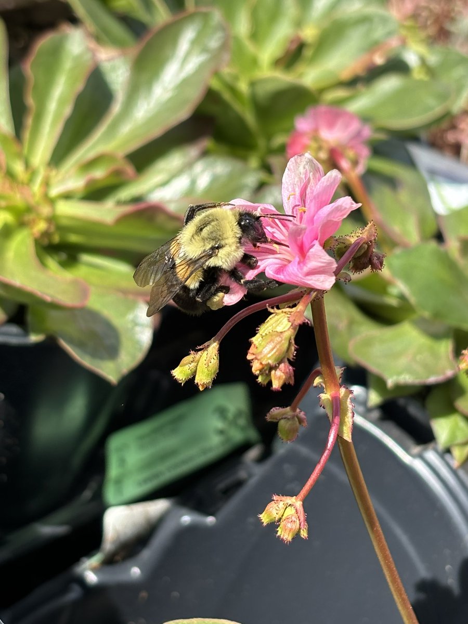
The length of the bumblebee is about 2.0 centimeters.
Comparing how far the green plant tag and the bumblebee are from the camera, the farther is the green plant tag.
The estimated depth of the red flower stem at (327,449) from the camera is 10.8 centimeters.
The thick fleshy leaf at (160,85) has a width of 1.7 centimeters.
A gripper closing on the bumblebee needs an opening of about 1.0 centimeters.
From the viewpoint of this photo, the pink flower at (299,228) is 10.7 centimeters away.
